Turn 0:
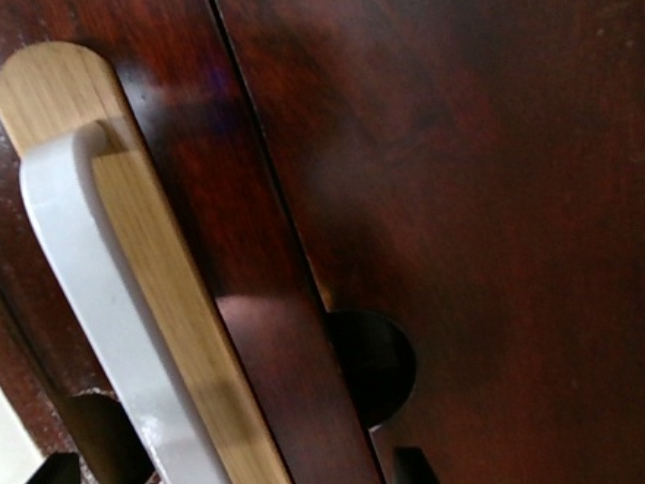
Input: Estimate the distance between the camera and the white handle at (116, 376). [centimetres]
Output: 12.3
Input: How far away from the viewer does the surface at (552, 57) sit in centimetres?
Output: 14.5
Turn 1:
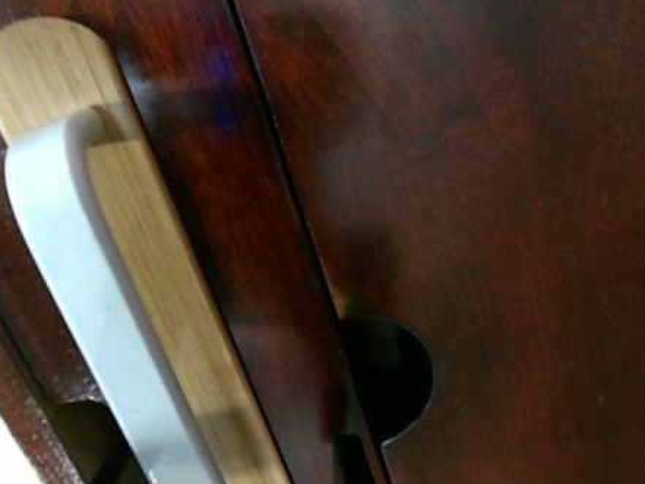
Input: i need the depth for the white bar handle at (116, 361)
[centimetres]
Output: 10.9
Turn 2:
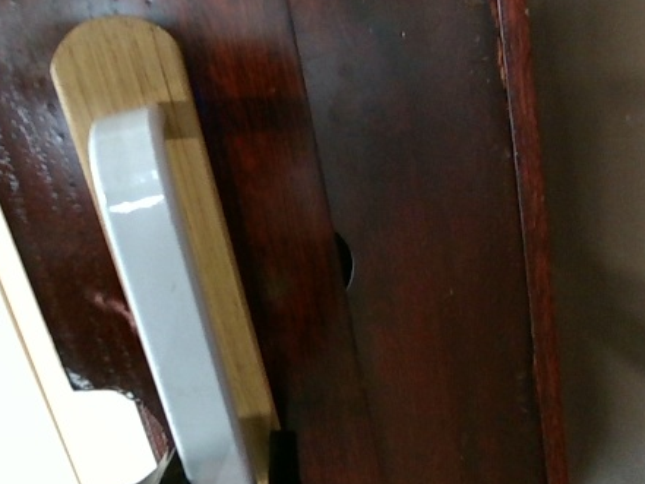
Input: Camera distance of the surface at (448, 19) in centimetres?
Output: 24.1
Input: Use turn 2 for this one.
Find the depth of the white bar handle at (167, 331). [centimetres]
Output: 11.2
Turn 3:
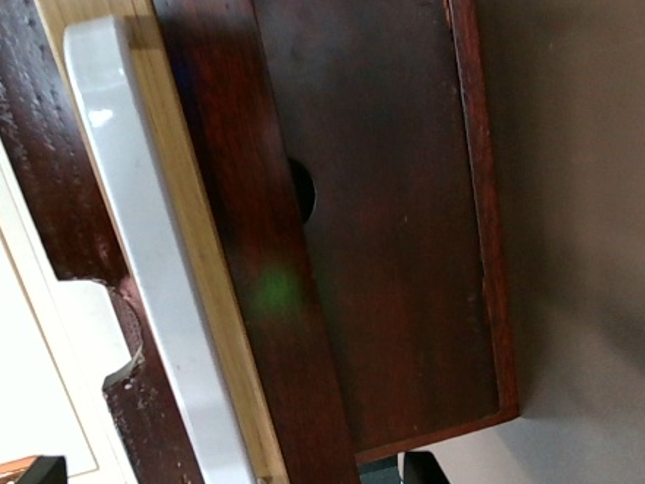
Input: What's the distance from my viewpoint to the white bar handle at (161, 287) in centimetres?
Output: 14.6
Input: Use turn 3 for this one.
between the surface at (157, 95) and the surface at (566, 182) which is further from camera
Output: surface at (566, 182)
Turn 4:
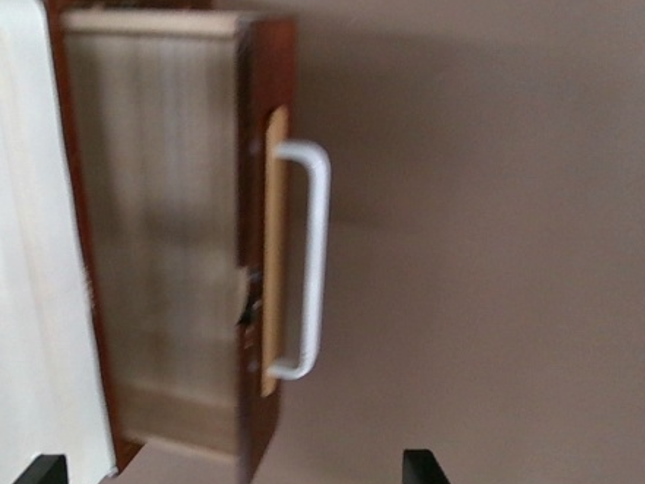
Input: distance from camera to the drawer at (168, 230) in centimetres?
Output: 36.3
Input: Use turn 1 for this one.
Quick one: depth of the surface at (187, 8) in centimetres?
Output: 11.9
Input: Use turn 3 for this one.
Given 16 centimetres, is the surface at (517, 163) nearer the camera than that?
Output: No.
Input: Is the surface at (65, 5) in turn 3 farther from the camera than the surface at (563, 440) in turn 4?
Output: No.
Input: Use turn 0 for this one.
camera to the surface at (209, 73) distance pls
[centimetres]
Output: 13.5
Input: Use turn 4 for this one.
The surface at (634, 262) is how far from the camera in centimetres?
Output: 47.0
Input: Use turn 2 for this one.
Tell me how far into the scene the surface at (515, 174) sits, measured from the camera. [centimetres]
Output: 26.4
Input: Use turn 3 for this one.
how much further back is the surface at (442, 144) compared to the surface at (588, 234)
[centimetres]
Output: 5.8
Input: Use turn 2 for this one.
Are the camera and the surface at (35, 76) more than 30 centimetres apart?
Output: No.
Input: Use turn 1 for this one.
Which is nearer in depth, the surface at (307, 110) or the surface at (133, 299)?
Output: surface at (133, 299)
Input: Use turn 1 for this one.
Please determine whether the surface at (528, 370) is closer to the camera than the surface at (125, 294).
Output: No.
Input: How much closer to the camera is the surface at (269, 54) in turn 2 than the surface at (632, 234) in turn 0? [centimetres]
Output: 3.2
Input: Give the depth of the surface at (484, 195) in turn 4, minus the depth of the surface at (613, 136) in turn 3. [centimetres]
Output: 27.7
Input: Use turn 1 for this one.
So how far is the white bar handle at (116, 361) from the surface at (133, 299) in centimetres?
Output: 1.4
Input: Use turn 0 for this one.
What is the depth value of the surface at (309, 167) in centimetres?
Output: 14.5
